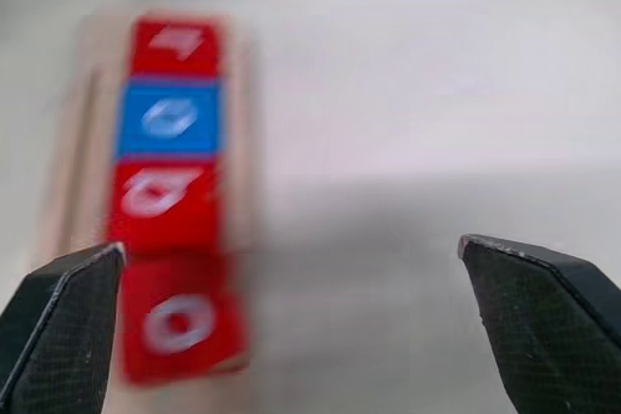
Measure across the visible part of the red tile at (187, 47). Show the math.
Physical span ≈ 3.1 cm
Endpoints: (133, 46), (219, 49)
Apparent span = sqrt((219 - 133)^2 + (49 - 46)^2) = 86 px
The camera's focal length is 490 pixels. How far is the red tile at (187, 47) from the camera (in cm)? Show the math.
Depth = focal length * physical span / apparent span = 490 * 3.1 / 86 = 17.7 cm
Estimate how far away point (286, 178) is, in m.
0.160
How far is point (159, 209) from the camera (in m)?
0.144
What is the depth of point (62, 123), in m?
0.164
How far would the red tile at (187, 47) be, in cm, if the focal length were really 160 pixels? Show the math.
Depth = focal length * physical span / apparent span = 160 * 3.1 / 86 = 5.8 cm
